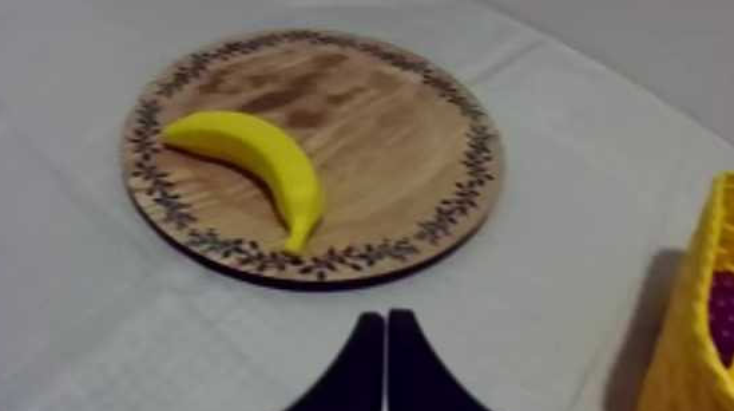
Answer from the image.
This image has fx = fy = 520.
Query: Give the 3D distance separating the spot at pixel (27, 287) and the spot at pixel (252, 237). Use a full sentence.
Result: Measured in 3D, the distance from the spot at pixel (27, 287) to the spot at pixel (252, 237) is 6.1 inches.
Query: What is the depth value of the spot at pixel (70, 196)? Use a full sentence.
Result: From where the picture was taken, the spot at pixel (70, 196) is about 13.1 inches away.
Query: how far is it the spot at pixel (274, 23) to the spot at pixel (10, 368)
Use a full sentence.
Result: The straight-line distance between the spot at pixel (274, 23) and the spot at pixel (10, 368) is 16.5 inches.
